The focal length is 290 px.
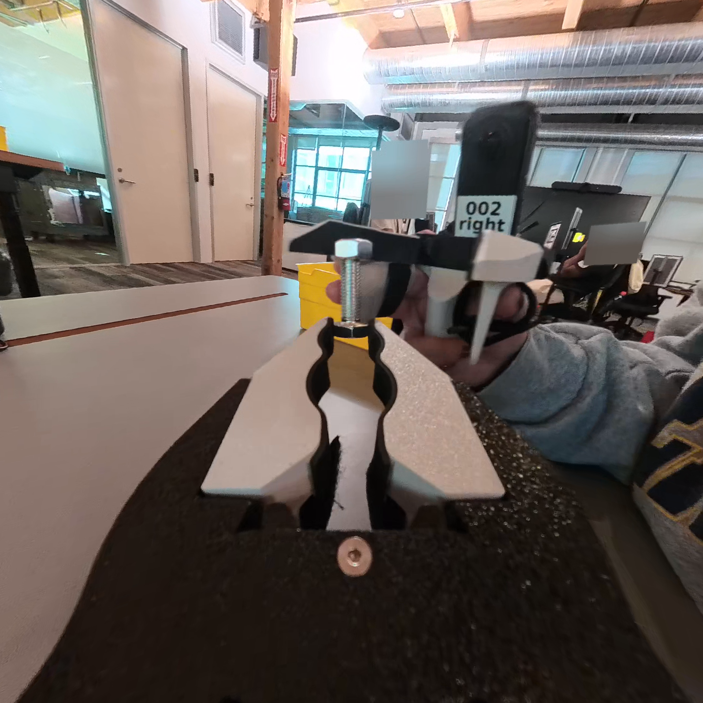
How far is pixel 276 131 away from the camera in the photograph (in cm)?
321.2

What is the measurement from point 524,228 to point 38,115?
17.955ft

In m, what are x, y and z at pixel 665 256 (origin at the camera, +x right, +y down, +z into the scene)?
(3.267, -0.990, 3.073)

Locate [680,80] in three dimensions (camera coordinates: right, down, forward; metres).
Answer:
(3.700, -3.049, 3.317)

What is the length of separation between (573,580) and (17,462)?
0.29m

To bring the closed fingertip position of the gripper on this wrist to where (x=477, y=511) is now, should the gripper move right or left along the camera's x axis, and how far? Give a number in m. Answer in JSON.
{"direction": "right", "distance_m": 0.025}

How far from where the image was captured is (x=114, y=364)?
0.31m

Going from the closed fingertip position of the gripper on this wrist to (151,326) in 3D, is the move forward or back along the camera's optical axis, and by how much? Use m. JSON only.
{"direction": "forward", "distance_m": 0.261}

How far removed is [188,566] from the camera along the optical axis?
0.159ft

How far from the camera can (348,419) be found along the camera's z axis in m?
0.28

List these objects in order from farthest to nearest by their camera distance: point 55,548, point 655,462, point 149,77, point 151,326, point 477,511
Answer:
point 149,77 > point 151,326 > point 655,462 > point 55,548 > point 477,511

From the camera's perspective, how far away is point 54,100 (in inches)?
104.87

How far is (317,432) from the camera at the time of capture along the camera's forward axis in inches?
3.02

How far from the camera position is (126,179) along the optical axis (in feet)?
10.70

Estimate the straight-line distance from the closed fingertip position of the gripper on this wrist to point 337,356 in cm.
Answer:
26.5

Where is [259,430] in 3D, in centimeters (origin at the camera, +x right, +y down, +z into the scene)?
(-2.4, 2.1, 7.7)

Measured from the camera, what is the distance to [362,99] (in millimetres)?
4369

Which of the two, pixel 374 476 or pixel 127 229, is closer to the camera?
pixel 374 476

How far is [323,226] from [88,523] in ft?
0.66

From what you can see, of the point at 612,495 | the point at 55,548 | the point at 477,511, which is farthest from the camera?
the point at 612,495

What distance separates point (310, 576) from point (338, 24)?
576.6 cm

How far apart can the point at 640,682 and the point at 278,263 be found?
4094 millimetres

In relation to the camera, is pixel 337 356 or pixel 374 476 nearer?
pixel 374 476

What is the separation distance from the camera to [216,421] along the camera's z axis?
80 mm

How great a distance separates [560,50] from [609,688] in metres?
5.19

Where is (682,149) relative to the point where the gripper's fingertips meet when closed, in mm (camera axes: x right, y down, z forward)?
(5103, -3091, 4393)
